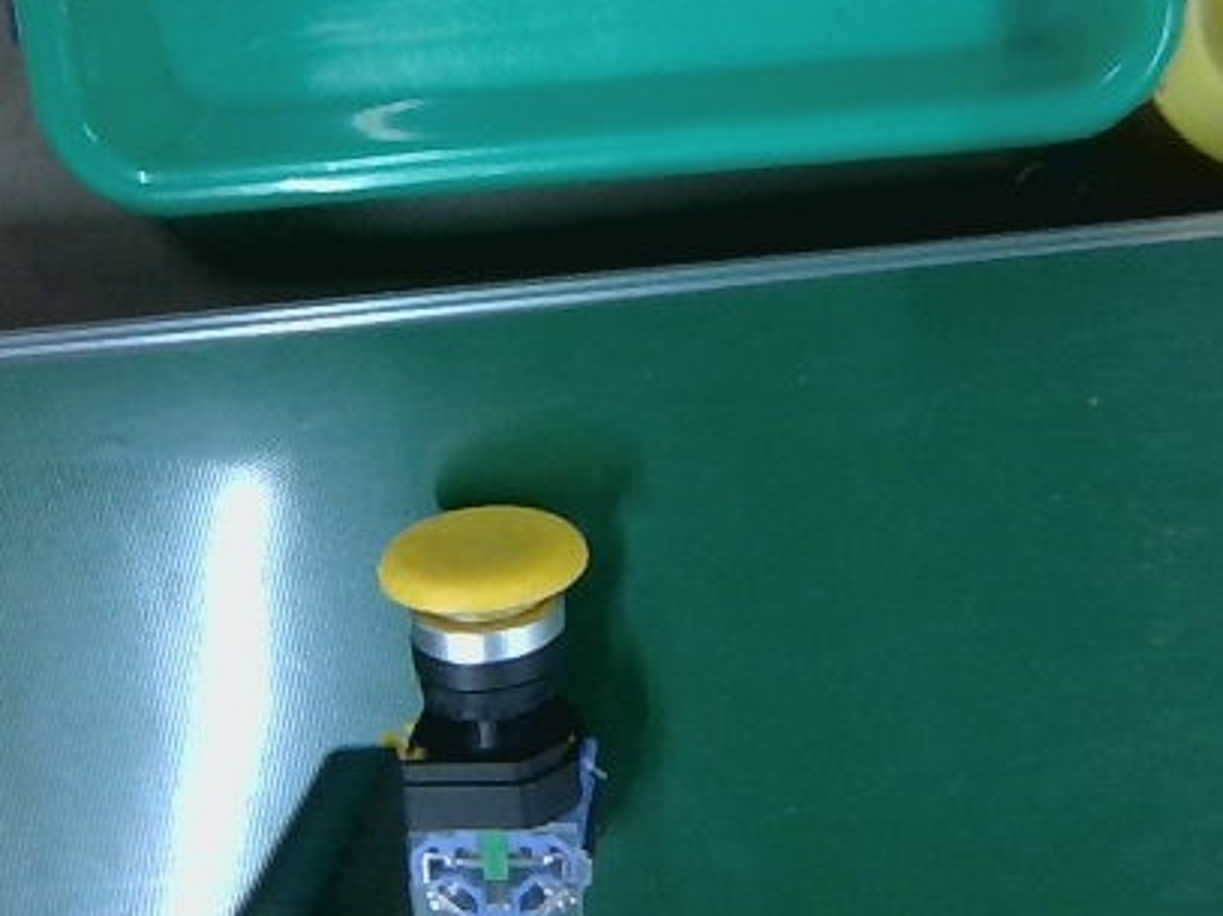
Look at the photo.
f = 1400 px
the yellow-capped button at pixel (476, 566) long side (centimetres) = 3.9
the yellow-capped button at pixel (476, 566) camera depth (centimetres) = 26.0
